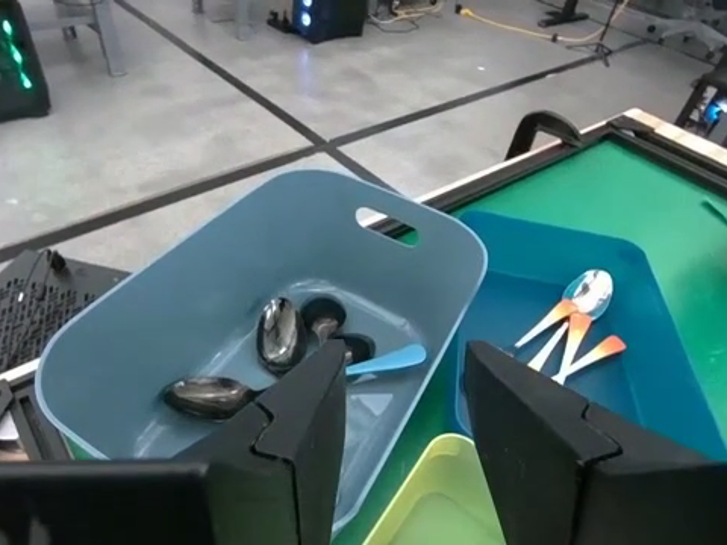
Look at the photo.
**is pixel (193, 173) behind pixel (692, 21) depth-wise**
no

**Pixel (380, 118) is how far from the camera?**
about 2.43 m

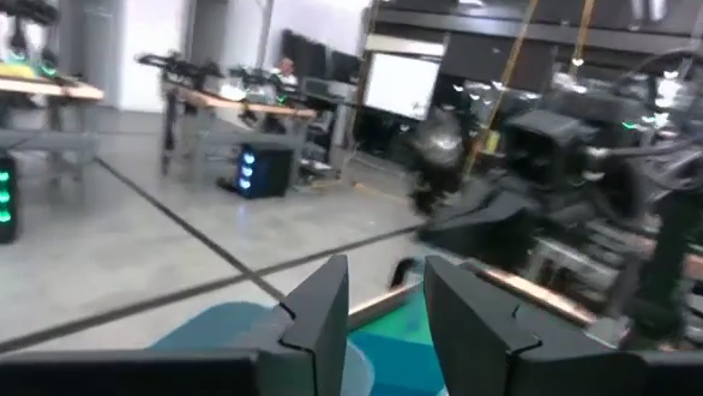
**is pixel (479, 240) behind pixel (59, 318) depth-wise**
no

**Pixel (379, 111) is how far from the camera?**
about 5.41 m

